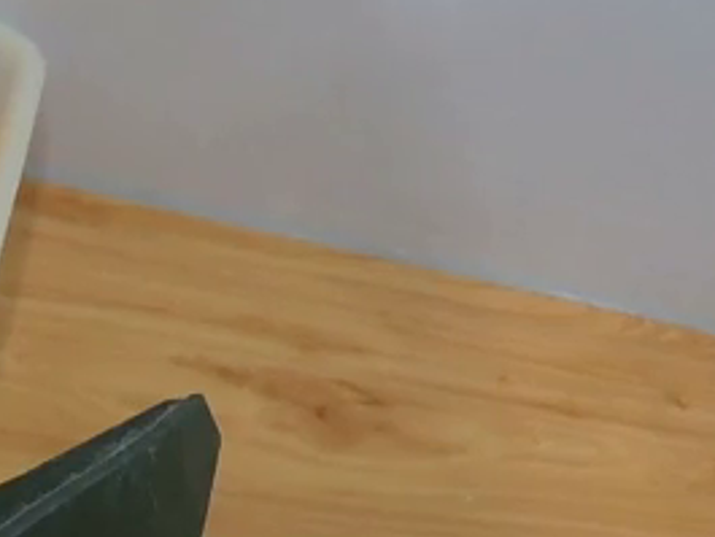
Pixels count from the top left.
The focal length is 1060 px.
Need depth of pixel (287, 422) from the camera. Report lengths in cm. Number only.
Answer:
61.6
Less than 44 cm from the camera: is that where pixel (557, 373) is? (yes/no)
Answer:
no
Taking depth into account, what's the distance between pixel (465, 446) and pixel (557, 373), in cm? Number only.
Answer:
11.6
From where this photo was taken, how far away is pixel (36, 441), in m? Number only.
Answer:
0.551
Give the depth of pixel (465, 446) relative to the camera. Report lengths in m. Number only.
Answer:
0.652
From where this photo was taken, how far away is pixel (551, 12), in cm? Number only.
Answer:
63.8
